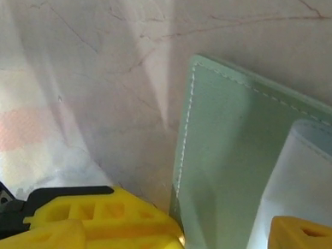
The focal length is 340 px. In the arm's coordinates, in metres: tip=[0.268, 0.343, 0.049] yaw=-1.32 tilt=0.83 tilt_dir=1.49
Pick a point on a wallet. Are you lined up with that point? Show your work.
Wallet: pixel (230, 152)
Spot straight below the gripper: (250, 193)
Gap right in the image ≈ -0.009 m
Gap up in the image ≈ 0.014 m
Image right, in the arm's axes = (cos(yaw), sin(yaw)) = (cos(-1.32), sin(-1.32)) = (0.248, -0.969)
Image up, in the arm's axes = (-sin(yaw), cos(yaw)) = (0.969, 0.248)
Move = gap right · image right + gap up · image up = -0.009 · (0.248, -0.969) + 0.014 · (0.969, 0.248) = (0.011, 0.012) m
New position = tip + move = (0.268, 0.343) + (0.011, 0.012) = (0.279, 0.355) m
Length of the move = √(0.011² + 0.012²) = 0.016 m
Lined up (within 0.02 m)? 0.016 < 0.02, so yes
